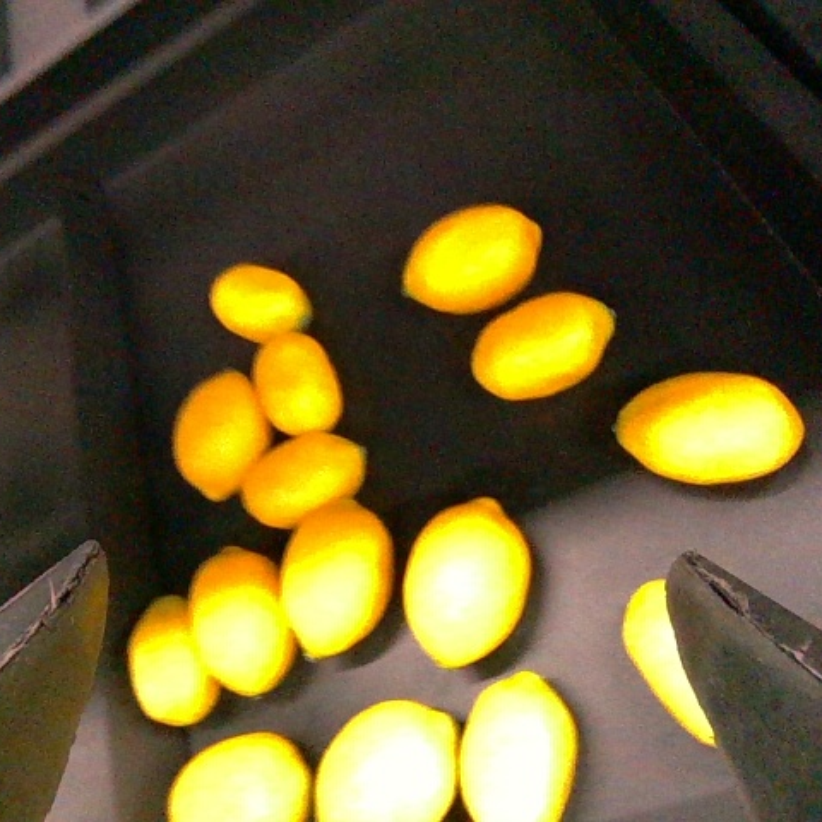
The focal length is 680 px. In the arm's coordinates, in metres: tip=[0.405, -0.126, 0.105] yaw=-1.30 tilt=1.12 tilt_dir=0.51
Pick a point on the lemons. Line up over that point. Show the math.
Lemons: at (466, 583)
Spot straight below the gripper: (601, 753)
Error right in the picture ~ -0.050 m
Error up in the picture ~ 0.079 m
Picture right, in the arm's axes = (cos(yaw), sin(yaw)) = (cos(-1.30), sin(-1.30)) = (0.267, -0.964)
Picture up, in the arm's axes = (-sin(yaw), cos(yaw)) = (0.964, 0.267)
Move = error right * picture right + error up * picture up = -0.050 * (0.267, -0.964) + 0.079 * (0.964, 0.267) = (0.063, 0.069) m
Goal = tip + move = (0.405, -0.126) + (0.063, 0.069) = (0.468, -0.057) m
Length of the move = sqrt(0.063**2 + 0.069**2) = 0.093 m
Already lined up (within 0.02 m)? 0.093 >= 0.02, so no
